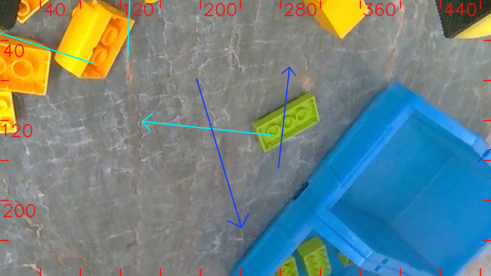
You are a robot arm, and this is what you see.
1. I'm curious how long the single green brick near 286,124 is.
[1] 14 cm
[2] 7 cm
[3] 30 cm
[2]
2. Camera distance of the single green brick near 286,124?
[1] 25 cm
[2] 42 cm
[2]
